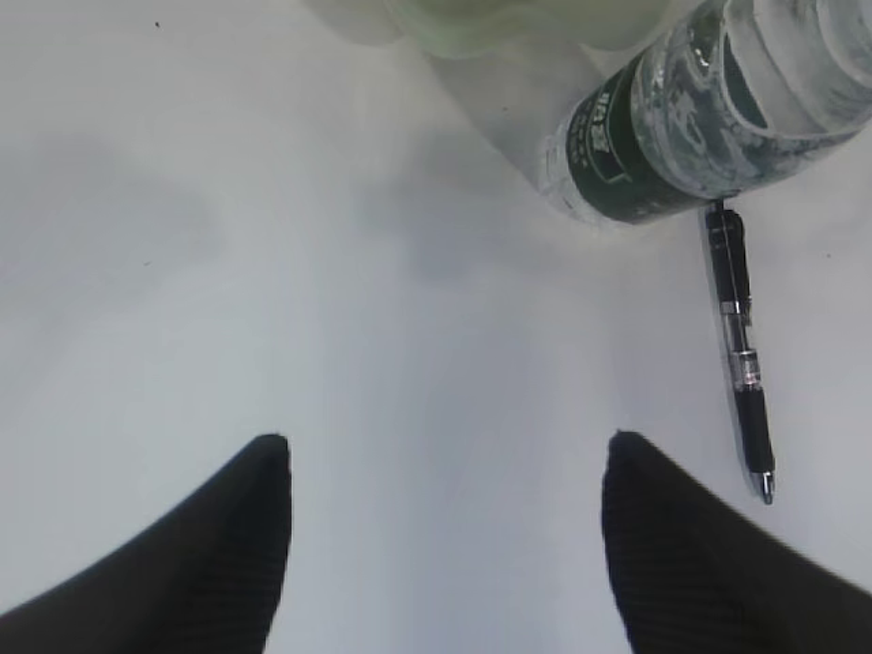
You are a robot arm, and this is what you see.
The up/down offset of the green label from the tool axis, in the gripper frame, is 3.2 centimeters up.
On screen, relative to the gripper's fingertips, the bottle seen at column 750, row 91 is higher.
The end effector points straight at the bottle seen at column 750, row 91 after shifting 7.6 centimeters right and 6.2 centimeters up.
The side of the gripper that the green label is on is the right.
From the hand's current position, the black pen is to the right.
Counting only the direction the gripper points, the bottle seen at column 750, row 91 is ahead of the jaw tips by 7.8 centimeters.
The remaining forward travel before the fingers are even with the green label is 13.4 centimeters.
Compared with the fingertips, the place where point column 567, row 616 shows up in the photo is lower.
